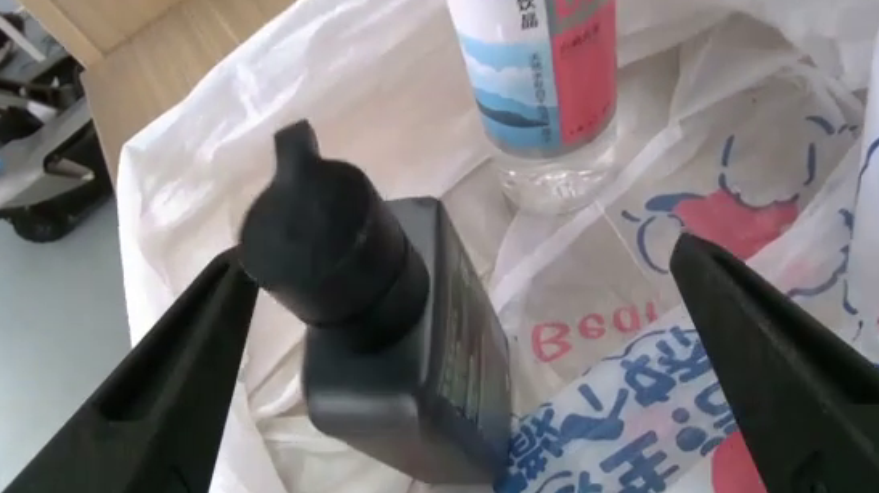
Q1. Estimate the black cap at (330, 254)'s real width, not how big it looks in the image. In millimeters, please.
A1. Around 29 millimeters across.

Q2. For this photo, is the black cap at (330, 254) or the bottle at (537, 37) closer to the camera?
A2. The black cap, it seems.

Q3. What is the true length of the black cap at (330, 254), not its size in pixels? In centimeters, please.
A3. I make the black cap at (330, 254) about 4.3 centimeters.

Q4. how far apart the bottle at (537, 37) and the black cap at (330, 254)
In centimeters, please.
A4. Roughly 10.8 centimeters in a straight line.

